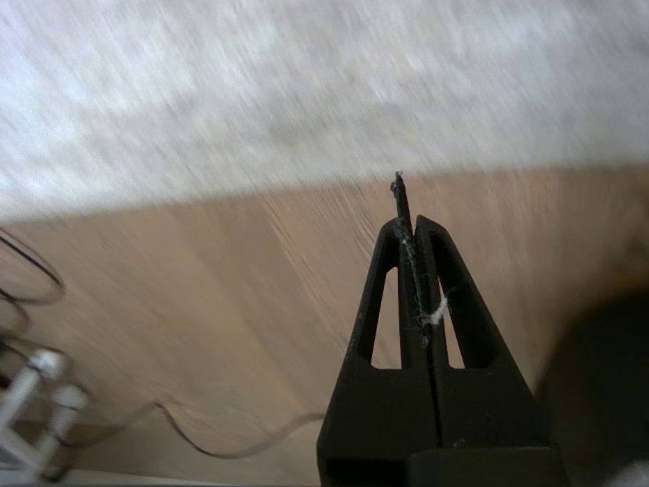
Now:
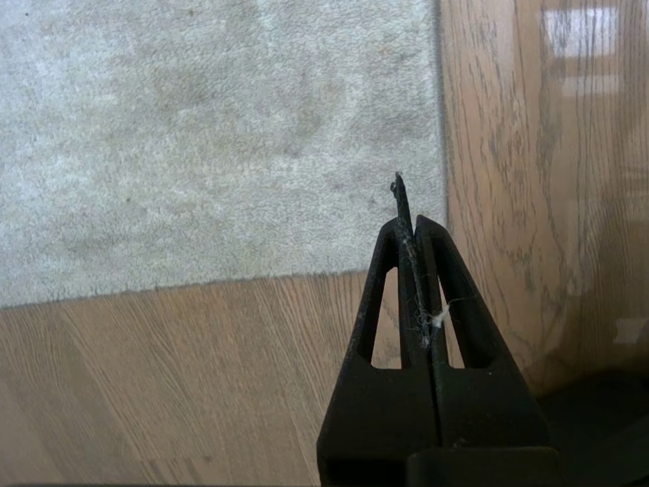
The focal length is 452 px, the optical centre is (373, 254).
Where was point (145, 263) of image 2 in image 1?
[363, 153]
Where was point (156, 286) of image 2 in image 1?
[372, 176]
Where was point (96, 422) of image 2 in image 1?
[292, 302]
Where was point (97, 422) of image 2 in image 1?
[293, 302]
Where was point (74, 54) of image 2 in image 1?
out of view
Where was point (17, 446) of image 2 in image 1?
[219, 317]
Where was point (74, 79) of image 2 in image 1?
out of view
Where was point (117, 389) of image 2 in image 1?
[315, 275]
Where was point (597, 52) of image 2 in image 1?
out of view
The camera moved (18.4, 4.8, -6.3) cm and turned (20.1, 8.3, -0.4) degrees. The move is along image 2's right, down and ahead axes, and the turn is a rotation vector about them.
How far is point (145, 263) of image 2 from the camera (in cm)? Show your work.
Same point in image 1: (363, 153)
Lens distortion: small
Without the rotation = (363, 153) rotated by (-20.1, -8.3, 0.4) degrees = (297, 313)
Parallax in x = 297 - 145 = 152 px
Pixels from centre = 297 - 373 = -76 px
Depth = (focal length * move right - pixels from centre * move ahead) / parallax = (452 * 18.4 - (-76) * (-6.3)) / 152 = (8316.8 - 478.8) / 152 = 7838 / 152 = 51.6 cm
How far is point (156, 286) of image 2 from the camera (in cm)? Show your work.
Same point in image 1: (372, 176)
Lens distortion: small
Without the rotation = (372, 176) rotated by (-20.1, -8.3, 0.4) degrees = (305, 336)
Parallax in x = 305 - 156 = 149 px
Pixels from centre = 305 - 373 = -68 px
Depth = (focal length * move right - pixels from centre * move ahead) / parallax = (452 * 18.4 - (-68) * (-6.3)) / 149 = (8316.8 - 428.4) / 149 = 7888.4 / 149 = 52.9 cm
